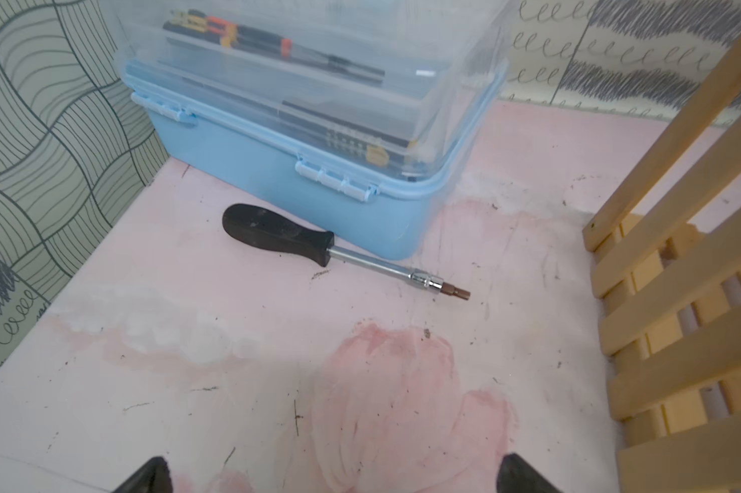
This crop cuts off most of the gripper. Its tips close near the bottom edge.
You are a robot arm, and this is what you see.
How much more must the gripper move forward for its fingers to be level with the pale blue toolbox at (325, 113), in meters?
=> around 0.158 m
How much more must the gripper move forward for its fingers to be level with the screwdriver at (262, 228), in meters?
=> around 0.167 m
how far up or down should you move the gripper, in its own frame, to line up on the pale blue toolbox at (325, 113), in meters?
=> 0.082 m up
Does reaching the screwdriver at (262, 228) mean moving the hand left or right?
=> left
